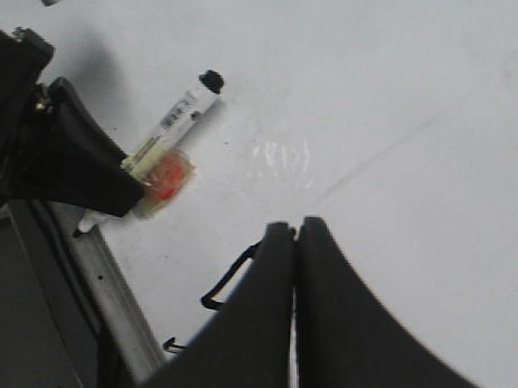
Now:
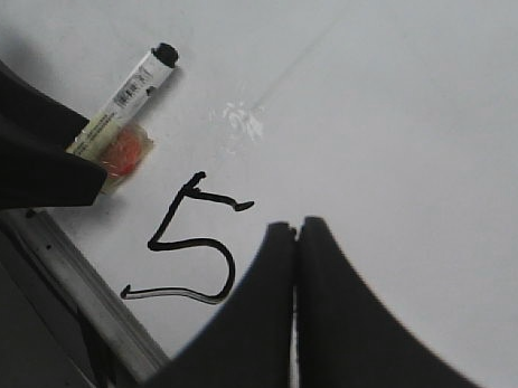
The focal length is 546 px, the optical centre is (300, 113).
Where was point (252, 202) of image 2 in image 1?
hidden
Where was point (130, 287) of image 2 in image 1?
[174, 340]
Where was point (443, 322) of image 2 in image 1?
out of view
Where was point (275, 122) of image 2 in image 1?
[358, 204]
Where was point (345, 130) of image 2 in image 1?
[432, 230]
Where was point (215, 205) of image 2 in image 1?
hidden
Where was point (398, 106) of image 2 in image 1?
[494, 219]
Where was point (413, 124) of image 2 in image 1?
[508, 241]
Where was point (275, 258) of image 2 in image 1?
on the gripper
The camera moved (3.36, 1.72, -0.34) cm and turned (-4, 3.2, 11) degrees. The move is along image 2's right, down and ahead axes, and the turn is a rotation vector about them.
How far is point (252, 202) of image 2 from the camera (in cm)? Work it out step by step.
In image 1: hidden, so can't triangulate
Estimated depth ≈ 28.4 cm
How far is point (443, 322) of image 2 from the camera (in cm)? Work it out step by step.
In image 1: out of view, so can't triangulate
Estimated depth ≈ 23.7 cm
